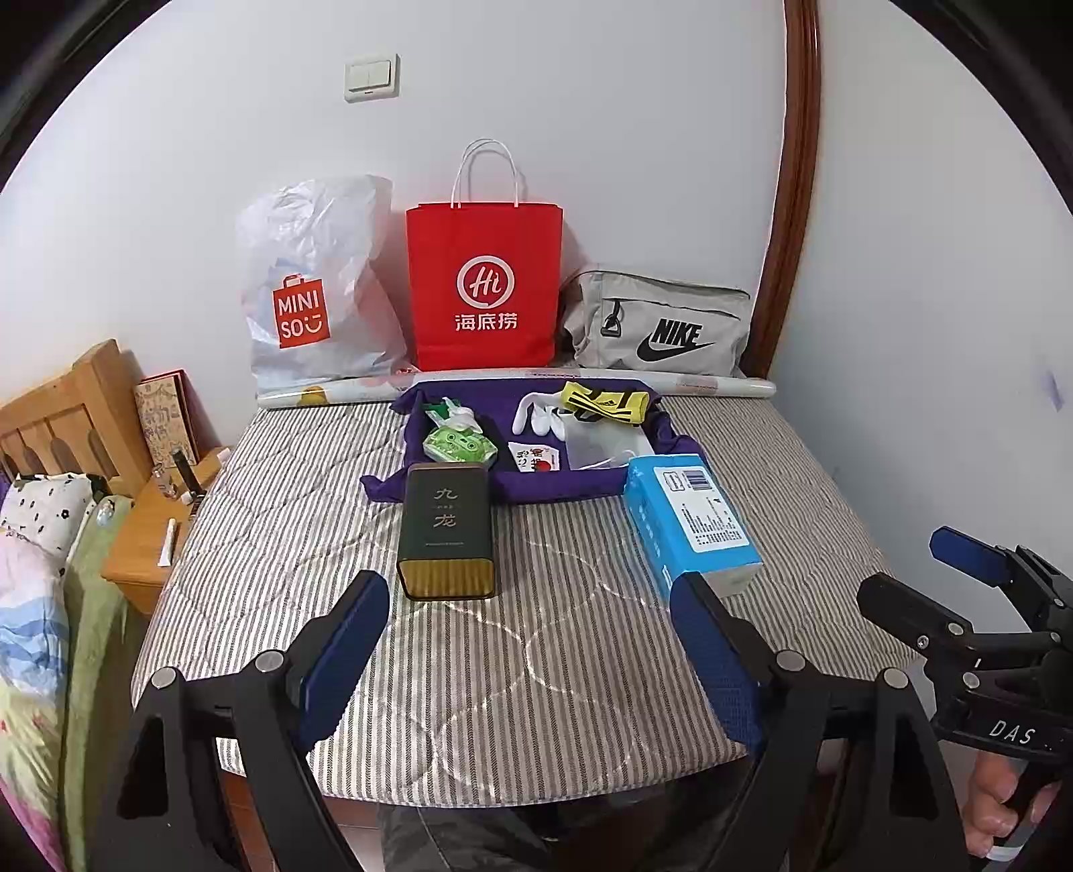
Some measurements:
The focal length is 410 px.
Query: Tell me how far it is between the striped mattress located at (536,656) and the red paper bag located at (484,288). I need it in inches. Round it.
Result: 20 inches
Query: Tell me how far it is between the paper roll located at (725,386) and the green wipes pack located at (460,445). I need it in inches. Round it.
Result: 19 inches
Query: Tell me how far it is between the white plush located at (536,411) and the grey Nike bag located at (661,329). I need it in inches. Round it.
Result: 11 inches
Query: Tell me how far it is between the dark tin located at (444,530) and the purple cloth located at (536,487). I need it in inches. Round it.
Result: 5 inches
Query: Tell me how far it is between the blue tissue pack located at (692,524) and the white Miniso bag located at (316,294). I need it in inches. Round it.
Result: 21 inches
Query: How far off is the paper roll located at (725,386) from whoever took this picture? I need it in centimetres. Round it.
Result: 65 centimetres
